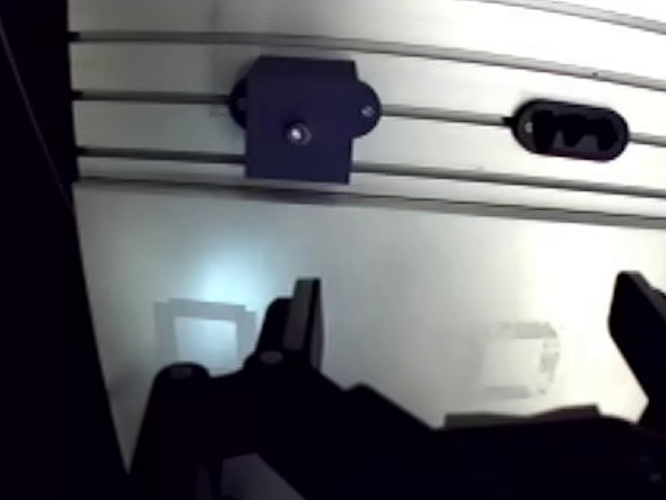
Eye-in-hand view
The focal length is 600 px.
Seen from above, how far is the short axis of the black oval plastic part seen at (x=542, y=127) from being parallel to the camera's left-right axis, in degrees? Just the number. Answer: 90
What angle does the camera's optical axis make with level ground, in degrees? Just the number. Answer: 64
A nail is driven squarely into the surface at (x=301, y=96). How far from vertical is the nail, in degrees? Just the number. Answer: 0
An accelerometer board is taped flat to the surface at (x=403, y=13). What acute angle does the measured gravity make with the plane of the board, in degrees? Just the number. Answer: 90
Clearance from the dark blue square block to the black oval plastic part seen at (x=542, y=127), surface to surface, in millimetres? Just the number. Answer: 106
